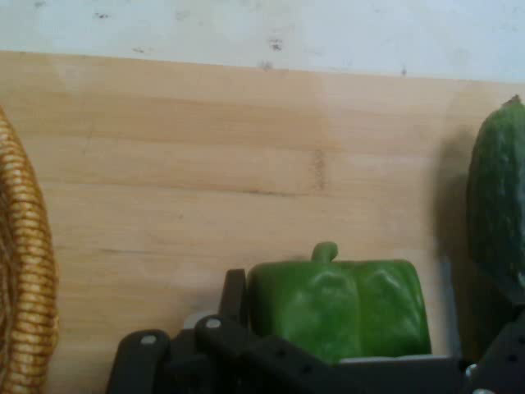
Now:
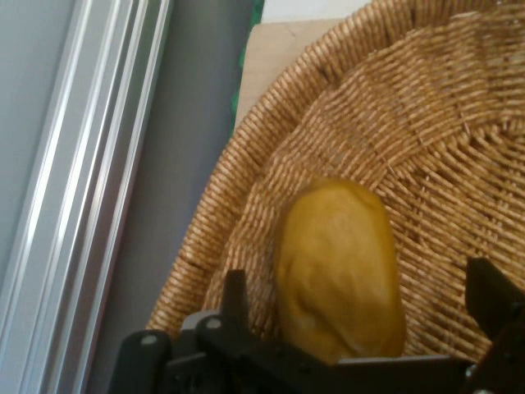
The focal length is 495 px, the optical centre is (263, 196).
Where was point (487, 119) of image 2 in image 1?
out of view
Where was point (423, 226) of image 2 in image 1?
out of view
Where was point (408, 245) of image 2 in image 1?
out of view
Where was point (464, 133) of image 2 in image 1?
out of view
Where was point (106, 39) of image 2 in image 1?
out of view
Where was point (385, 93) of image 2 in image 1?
out of view
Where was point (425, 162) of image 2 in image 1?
out of view
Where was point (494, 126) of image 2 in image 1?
out of view
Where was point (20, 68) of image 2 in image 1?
out of view
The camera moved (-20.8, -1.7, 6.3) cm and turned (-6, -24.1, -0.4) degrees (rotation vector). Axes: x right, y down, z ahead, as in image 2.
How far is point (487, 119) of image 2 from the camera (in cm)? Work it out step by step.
Match in image 1: out of view, so can't triangulate
Depth ≈ 23.5 cm
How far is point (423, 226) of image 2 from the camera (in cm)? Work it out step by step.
Match in image 1: out of view, so can't triangulate
Depth ≈ 23.7 cm
